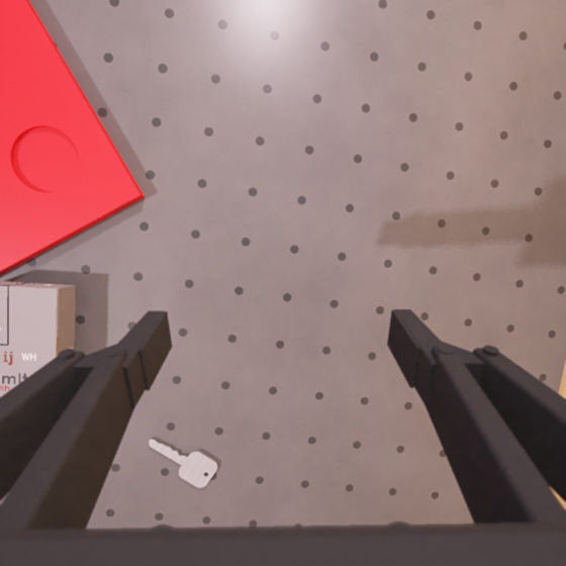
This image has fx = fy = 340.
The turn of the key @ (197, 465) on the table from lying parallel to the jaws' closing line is 35°.
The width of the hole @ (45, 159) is 1.8 inches.
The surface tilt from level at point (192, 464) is 0°.
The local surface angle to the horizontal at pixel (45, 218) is 0°.
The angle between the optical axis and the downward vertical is 7°.
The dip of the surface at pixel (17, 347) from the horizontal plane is 0°.
